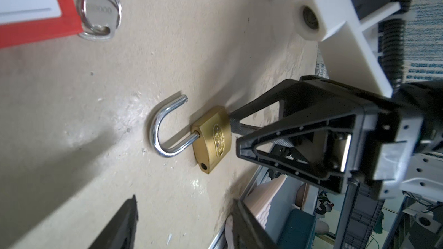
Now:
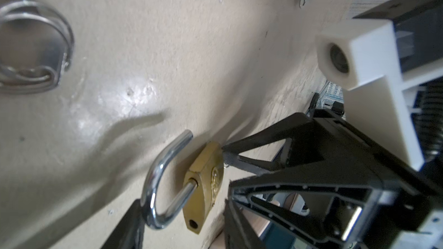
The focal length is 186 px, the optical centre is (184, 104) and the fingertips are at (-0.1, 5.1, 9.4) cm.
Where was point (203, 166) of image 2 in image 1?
[204, 122]
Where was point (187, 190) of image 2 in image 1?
[190, 136]
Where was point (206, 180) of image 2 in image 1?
[207, 132]
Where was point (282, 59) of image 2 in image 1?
[266, 41]
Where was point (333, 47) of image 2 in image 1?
[304, 9]
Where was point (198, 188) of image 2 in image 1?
[201, 138]
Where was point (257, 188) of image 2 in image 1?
[261, 138]
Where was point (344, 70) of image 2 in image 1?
[316, 27]
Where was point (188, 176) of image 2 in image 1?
[193, 130]
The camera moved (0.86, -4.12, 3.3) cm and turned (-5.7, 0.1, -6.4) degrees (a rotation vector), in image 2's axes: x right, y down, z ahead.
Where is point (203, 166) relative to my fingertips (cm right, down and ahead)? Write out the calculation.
Match in image 1: (204, 122)
Lens distortion: small
Corrected for the turn = (204, 122) rotated by (5.7, -0.1, 6.4) degrees = (202, 106)
Disparity in y = 106 − 166 = -60 px
Pixels from centre = 106 − 104 = 2 px
Depth = (focal length × move down − pixels from centre × move ahead) ÷ disparity = (186 × (-4.12) − 2 × 3.3) ÷ (-60) = (-766.32 − 6.6) ÷ (-60) = -772.92 ÷ (-60) = 12.9 cm
Right of the camera ≈ 1.3 cm
Down from the camera ≈ 4.0 cm
Offset = (right, down, depth) − fingertips = (1.3, 4.0, 12.9) − (-0.1, 5.1, 9.4) = (1.4, -1.1, 3.5) cm
Is that point where the fingertips would close? no
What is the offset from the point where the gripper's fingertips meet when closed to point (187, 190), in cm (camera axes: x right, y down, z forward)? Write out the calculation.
Match in image 1: (190, 136)
Lens distortion: small
Corrected for the turn = (190, 136) rotated by (5.7, -0.1, 6.4) degrees = (187, 118)
Disparity in y = 118 − 190 = -72 px
Pixels from centre = 118 − 104 = 14 px
Depth = (focal length × move down − pixels from centre × move ahead) ÷ disparity = (186 × (-4.12) − 14 × 3.3) ÷ (-72) = (-766.32 − 46.2) ÷ (-72) = -812.52 ÷ (-72) = 11.3 cm
Right of the camera ≈ 0.2 cm
Down from the camera ≈ 4.9 cm
Offset = (right, down, depth) − fingertips = (0.2, 4.9, 11.3) − (-0.1, 5.1, 9.4) = (0.3, -0.2, 1.9) cm
Is that point where the fingertips would close? no
